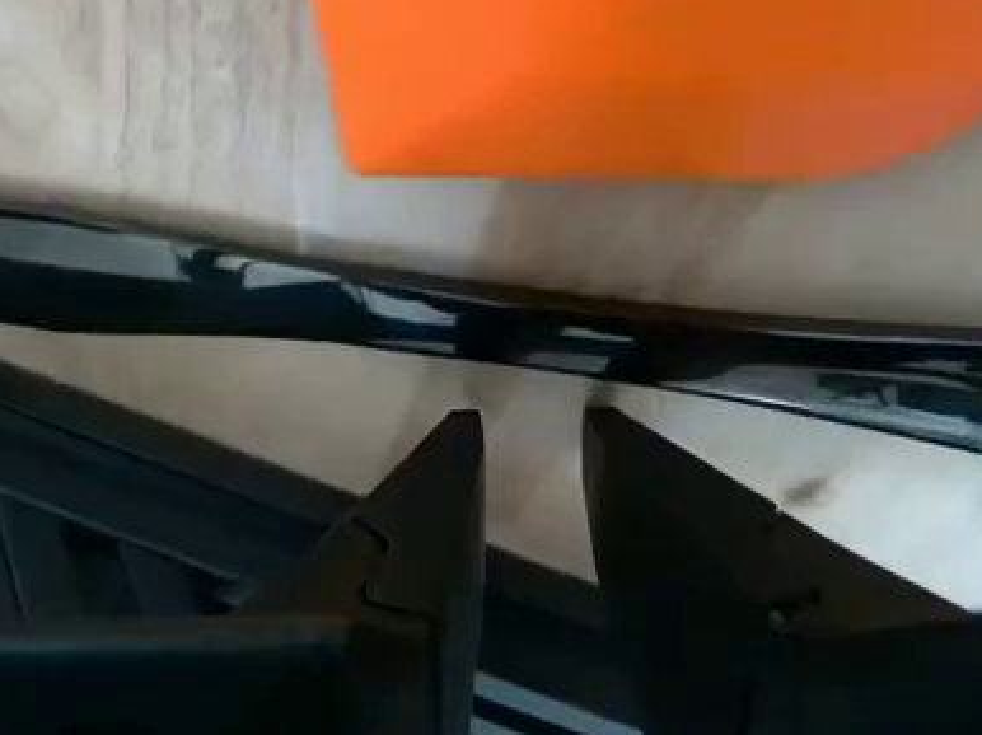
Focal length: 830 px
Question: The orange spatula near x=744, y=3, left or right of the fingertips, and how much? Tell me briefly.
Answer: Should be 15 mm to the right.

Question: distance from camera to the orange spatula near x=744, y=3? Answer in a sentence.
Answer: The orange spatula near x=744, y=3 sits about 69 mm away.

